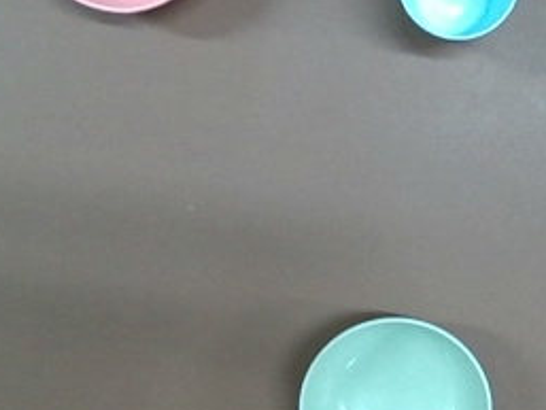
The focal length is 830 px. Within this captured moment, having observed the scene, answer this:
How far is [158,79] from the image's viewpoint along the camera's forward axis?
61.9 cm

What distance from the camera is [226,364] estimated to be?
63.0 cm

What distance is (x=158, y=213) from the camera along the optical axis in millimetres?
627

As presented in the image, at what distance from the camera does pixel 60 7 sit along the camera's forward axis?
626mm

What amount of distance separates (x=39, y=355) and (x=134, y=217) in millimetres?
131

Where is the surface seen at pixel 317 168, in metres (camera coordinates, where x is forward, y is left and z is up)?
(0.605, -0.034, 0.026)

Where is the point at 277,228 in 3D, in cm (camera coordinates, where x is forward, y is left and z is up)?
(61.4, -0.5, -1.8)

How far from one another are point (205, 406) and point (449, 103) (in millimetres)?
293

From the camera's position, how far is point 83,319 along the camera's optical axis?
25.37 inches

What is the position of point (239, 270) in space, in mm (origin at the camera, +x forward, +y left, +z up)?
(621, 23, -49)

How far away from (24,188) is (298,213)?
0.204 meters

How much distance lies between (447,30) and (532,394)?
27.5cm

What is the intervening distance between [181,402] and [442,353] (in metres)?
0.203

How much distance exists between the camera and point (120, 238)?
2.080 ft

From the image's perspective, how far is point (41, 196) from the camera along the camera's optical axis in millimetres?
641

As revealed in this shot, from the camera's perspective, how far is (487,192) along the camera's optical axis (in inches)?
23.03

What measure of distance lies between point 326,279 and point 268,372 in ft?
0.277

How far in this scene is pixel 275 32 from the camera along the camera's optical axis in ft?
1.973
